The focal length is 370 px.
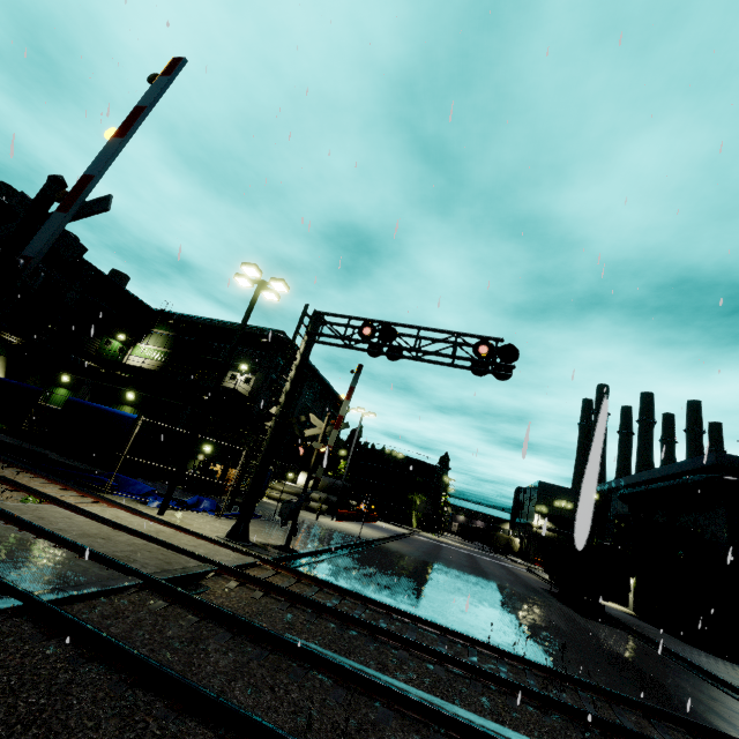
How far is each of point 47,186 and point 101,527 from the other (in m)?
8.36

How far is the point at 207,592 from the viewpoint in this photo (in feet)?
25.6

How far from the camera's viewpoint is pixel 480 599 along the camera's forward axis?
54.9ft

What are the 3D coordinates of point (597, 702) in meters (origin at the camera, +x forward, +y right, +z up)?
(7.95, 4.90, -7.16)

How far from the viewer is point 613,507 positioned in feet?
123

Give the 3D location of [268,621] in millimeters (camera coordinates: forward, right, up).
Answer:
(7281, -1991, -4972)

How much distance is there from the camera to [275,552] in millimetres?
12492

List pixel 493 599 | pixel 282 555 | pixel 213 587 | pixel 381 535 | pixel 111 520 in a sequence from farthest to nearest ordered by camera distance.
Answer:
pixel 381 535 → pixel 493 599 → pixel 282 555 → pixel 111 520 → pixel 213 587

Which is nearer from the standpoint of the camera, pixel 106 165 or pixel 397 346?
pixel 106 165

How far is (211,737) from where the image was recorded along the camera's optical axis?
3.70 m

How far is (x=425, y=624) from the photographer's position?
9.36 m

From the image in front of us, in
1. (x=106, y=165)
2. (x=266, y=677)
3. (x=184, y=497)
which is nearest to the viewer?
(x=106, y=165)

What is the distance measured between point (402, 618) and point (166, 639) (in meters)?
6.16

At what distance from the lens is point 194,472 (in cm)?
2395

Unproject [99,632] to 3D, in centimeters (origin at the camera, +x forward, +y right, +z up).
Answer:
(448, -327, -319)

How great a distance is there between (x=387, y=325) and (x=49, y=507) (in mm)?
11016

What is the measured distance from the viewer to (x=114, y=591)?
20.1 ft

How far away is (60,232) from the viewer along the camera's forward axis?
4398 mm

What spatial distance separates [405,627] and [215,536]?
6.66 m

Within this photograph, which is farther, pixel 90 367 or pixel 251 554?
pixel 90 367

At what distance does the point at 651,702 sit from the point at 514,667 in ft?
13.8

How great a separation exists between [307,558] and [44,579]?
31.9ft

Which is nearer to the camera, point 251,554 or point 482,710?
point 482,710
